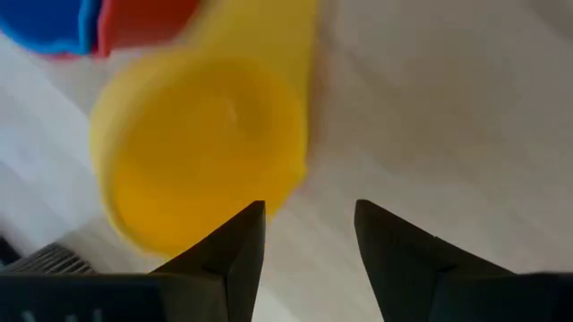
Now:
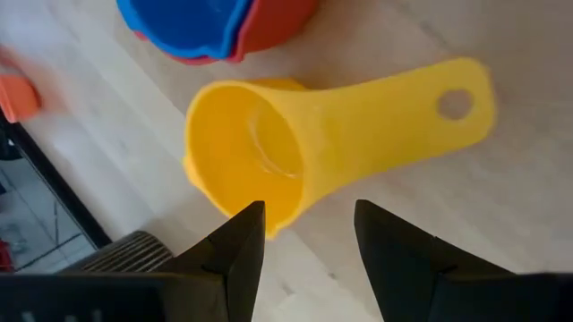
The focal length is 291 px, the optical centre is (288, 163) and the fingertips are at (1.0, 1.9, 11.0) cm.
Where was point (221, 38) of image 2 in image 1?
[77, 28]
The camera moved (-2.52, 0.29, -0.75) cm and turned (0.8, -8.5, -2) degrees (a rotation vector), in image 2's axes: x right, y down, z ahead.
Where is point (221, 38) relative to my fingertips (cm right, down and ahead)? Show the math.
Same point in image 1: (77, 28)
Lens distortion: small
With the camera's turn undone = (77, 28) rotated by (-0.8, 8.5, 2) degrees = (142, 38)
Disparity in x = 142 - 221 = -79 px
Pixels from centre = 142 - 288 = -146 px
Depth = (focal length · move right - pixels from centre · move ahead) / disparity = (291 · (-2.52) - (-146) · (-0.75)) / (-79) = (-733.32 - 109.5) / (-79) = -842.82 / (-79) = 10.7 cm
Right of the camera = (x - centre x) · depth / focal length = (221 - 288) · 10.7 / 291 = -2.5 cm
Down from the camera = (y - centre y) · depth / focal length = (38 - 163) · 10.7 / 291 = -4.6 cm
Offset = (right, down, depth) - fingertips = (-2.5, -4.6, 10.7) - (1.0, 1.9, 11.0) = (-3.5, -6.5, -0.3) cm
Would closing now pinch that exact spot? no
